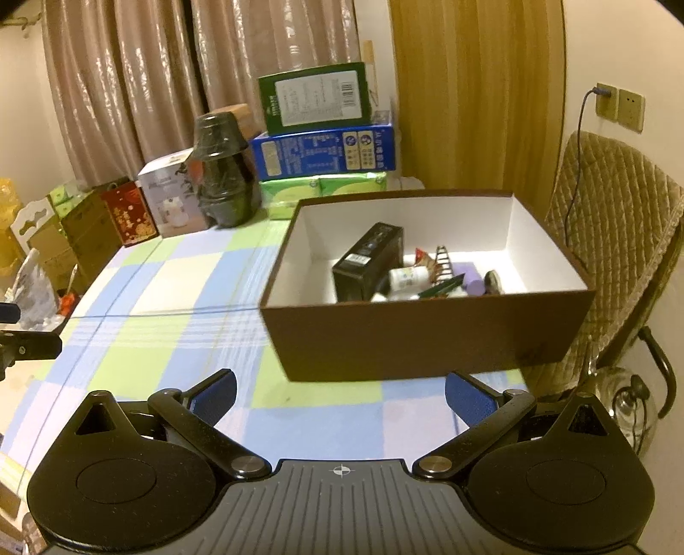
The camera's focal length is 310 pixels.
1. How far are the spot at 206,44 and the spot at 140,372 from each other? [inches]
62.2 inches
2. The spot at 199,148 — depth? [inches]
22.0 inches
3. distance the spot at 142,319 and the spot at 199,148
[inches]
14.0 inches
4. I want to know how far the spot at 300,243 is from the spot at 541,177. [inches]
31.4 inches
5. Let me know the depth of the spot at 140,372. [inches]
15.6 inches
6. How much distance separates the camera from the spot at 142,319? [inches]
19.3 inches
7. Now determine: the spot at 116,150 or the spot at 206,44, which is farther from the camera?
The spot at 116,150
